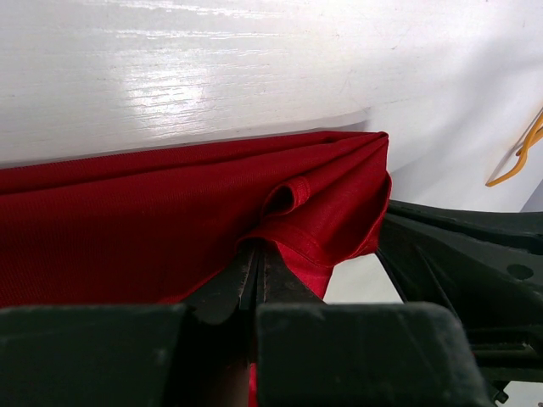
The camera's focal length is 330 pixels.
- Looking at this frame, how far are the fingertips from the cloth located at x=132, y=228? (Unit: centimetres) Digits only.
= 6.4
